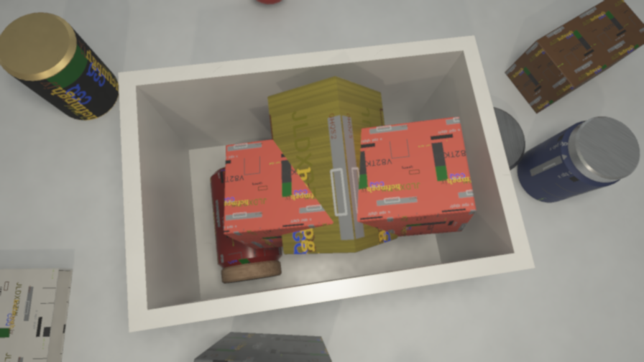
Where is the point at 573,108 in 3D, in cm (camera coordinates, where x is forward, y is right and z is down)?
(53.9, 32.7, -9.4)

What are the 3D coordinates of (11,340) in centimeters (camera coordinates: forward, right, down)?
(41.1, -30.8, 15.9)

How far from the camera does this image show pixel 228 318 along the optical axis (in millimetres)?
454

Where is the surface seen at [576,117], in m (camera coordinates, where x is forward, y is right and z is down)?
(0.536, 0.329, -0.082)

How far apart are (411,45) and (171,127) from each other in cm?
24.7

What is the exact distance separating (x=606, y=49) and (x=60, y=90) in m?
0.597

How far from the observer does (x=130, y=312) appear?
29.1 cm

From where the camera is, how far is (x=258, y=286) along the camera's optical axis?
46.1 cm

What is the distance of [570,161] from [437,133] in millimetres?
195

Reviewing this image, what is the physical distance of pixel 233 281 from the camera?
1.328ft

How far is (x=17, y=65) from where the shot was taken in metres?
0.393

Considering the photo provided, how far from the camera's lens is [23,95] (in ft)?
1.643

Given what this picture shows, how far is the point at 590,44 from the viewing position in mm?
474

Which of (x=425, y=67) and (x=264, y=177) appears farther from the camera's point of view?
(x=425, y=67)

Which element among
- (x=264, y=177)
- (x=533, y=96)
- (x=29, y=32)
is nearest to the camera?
(x=264, y=177)

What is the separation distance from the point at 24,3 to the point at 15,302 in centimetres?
37.4

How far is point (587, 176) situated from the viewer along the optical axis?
408 millimetres

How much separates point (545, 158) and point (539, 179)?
2.8 cm

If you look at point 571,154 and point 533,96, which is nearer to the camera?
point 571,154

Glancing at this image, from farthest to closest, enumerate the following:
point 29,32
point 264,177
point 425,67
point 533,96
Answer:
point 533,96, point 29,32, point 425,67, point 264,177

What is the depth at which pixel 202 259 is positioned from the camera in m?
0.465

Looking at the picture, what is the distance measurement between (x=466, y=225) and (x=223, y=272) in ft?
0.793

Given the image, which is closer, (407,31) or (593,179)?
(593,179)
